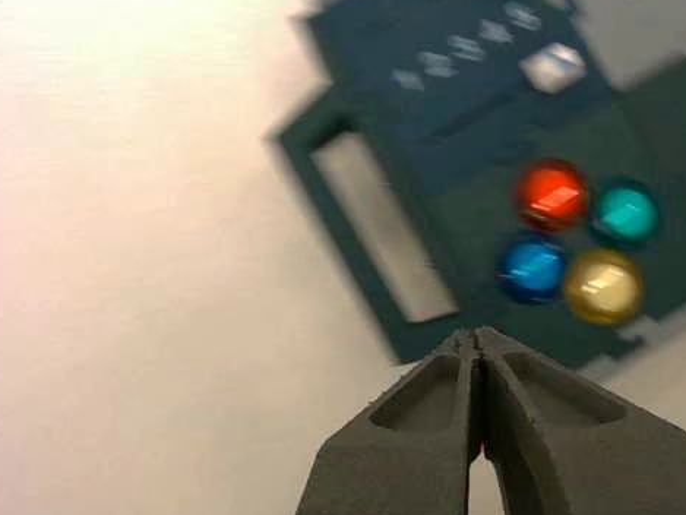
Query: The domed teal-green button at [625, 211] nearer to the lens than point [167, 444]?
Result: Yep.
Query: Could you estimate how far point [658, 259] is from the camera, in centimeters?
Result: The depth is 26.5 cm.
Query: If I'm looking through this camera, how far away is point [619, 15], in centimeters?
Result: Approximately 26.9 cm.
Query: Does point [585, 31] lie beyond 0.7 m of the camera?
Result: Nope.
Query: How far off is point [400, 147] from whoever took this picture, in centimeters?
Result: Around 27.9 cm.
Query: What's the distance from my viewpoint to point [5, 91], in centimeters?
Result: Looks like 39.5 cm.
